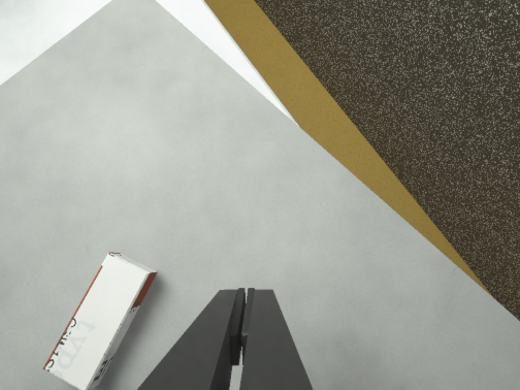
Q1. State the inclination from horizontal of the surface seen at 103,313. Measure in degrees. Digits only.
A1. 0

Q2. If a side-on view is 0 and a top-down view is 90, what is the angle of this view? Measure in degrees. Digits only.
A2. 79

